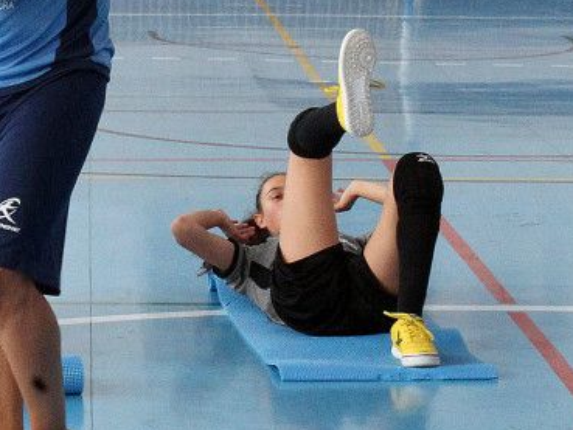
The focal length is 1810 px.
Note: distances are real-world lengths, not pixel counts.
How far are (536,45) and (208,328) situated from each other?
24.9 ft

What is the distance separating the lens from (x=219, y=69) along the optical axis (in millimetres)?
11142

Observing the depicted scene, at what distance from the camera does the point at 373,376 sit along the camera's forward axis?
16.4 feet

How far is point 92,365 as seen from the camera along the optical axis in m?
5.06

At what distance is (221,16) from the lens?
14013 mm

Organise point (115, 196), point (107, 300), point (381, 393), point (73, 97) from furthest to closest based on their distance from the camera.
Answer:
point (115, 196)
point (107, 300)
point (381, 393)
point (73, 97)

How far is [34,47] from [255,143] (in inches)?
200

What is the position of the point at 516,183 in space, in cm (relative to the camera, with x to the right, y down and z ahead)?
(96, -13, 778)

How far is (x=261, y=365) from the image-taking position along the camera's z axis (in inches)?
202

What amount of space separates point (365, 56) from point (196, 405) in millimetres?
1178

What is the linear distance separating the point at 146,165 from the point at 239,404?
11.1 ft

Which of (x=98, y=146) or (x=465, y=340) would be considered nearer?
(x=465, y=340)

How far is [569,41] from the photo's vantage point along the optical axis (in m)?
13.0

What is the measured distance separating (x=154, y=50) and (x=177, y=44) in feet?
1.19

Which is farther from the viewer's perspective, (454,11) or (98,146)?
(454,11)

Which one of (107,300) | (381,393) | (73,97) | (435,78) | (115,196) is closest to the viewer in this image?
(73,97)

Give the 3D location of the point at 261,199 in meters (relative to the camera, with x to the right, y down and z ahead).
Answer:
(-0.08, -0.05, 5.73)

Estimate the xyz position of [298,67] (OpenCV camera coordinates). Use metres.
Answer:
(0.07, -0.91, 11.19)

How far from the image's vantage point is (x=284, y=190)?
5617 mm

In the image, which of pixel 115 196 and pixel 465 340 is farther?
pixel 115 196

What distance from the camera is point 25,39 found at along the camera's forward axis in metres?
3.55

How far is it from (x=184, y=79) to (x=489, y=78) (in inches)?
72.6

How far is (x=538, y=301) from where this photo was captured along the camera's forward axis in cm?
589
